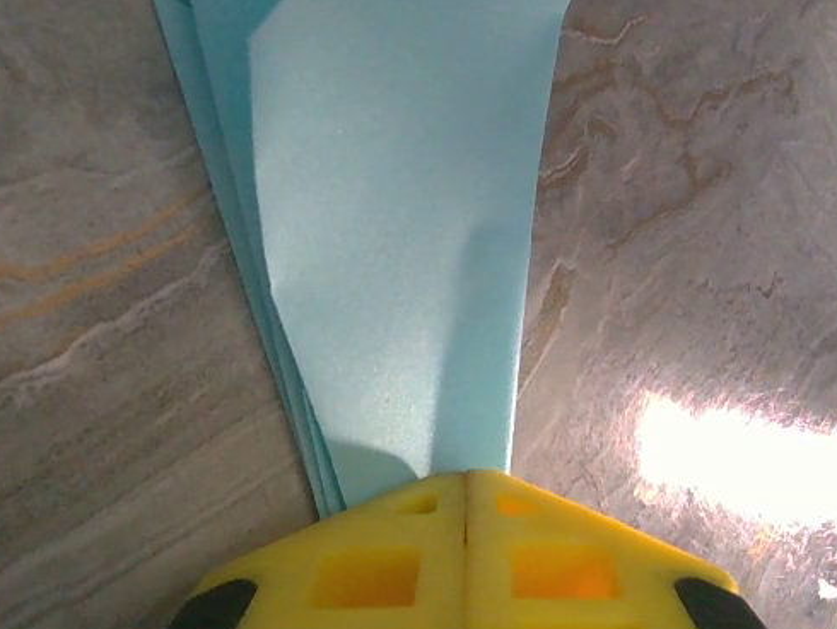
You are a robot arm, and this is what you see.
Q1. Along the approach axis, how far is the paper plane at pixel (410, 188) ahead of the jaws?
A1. around 0.4 inches

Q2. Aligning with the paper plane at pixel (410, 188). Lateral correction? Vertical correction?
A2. left by 0.3 inches; up by 1.7 inches

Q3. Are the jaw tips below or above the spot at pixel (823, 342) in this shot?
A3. below

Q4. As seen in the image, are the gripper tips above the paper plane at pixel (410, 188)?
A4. no

